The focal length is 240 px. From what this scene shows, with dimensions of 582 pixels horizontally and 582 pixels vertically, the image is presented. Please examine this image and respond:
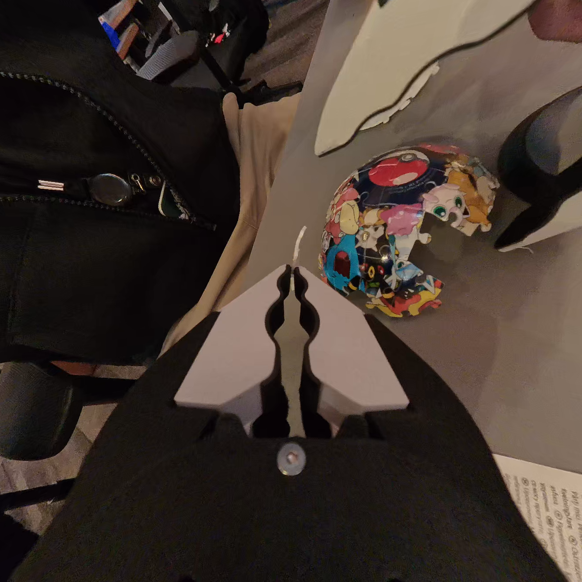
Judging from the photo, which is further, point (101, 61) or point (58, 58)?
point (101, 61)

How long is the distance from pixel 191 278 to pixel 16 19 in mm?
219

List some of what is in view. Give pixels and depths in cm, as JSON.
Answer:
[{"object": "ball", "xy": [387, 233], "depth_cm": 14.0}, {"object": "printed sheet", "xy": [551, 510], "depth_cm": 10.7}]

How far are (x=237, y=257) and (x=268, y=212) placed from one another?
6.8 cm

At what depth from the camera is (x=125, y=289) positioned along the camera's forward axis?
0.770 feet

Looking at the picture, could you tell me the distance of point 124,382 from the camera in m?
0.416

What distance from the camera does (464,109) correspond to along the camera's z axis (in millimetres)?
192

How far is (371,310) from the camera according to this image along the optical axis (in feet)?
0.581

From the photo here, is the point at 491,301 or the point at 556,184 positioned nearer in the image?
the point at 556,184

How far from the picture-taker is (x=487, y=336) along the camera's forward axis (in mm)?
139

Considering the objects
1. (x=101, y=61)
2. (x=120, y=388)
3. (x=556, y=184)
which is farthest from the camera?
(x=120, y=388)

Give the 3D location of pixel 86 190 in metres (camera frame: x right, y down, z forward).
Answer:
(-0.168, -0.083, 0.201)

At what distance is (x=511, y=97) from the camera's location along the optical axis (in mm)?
176

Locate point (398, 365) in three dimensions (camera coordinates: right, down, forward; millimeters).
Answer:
(33, 23, 75)

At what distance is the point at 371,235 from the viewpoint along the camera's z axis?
0.145 m

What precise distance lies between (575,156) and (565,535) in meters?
0.185

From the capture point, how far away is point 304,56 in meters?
1.638

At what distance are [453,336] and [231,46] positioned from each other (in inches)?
64.16
